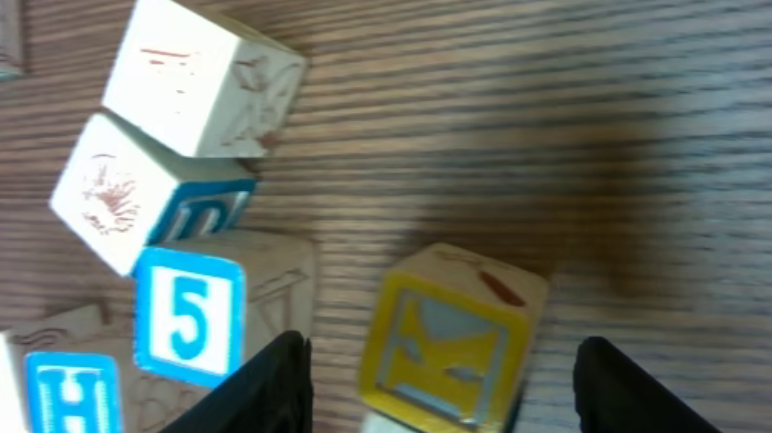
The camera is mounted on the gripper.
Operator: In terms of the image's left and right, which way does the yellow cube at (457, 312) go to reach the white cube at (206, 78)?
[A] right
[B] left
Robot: [B] left
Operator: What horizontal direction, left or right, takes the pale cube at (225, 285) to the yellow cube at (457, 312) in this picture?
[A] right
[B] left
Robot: [A] right
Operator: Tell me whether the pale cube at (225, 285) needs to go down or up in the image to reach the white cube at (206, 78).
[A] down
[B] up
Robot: [B] up
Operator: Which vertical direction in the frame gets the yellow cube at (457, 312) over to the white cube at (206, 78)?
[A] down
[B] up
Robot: [B] up
